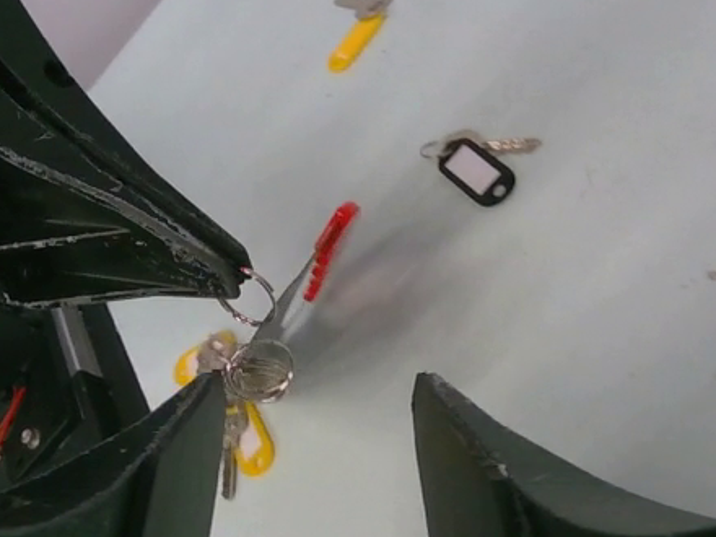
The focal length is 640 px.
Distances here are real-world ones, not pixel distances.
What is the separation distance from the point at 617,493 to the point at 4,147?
0.16 meters

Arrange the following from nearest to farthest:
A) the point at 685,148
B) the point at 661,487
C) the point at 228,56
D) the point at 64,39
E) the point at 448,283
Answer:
the point at 661,487
the point at 685,148
the point at 448,283
the point at 228,56
the point at 64,39

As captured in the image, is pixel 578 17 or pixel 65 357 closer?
pixel 578 17

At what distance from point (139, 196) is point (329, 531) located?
0.17 m

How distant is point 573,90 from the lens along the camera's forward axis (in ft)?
1.01

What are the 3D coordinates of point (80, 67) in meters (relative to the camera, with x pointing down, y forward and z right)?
(-0.213, 0.672, -0.295)

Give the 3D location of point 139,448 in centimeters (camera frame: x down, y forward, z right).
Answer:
(2.8, 9.4, -3.4)

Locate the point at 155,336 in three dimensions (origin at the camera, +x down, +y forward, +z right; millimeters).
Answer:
(44, 407, -132)

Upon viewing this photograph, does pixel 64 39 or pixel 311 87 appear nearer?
pixel 311 87

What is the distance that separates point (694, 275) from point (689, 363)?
34 mm

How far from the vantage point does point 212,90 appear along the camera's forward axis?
50.1 cm

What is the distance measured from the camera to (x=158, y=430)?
0.10 meters

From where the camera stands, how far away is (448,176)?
325 millimetres

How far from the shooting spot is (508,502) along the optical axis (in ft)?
0.25

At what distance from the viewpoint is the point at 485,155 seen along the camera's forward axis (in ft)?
1.04

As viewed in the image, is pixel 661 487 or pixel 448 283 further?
pixel 448 283

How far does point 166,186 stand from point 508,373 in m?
0.15

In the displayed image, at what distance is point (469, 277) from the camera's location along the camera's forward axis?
0.29m

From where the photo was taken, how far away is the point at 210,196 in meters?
0.44

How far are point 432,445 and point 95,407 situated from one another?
0.34m

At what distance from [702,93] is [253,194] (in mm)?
252

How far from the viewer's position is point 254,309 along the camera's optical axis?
1.193 ft

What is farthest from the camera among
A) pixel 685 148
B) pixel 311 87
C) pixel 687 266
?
pixel 311 87
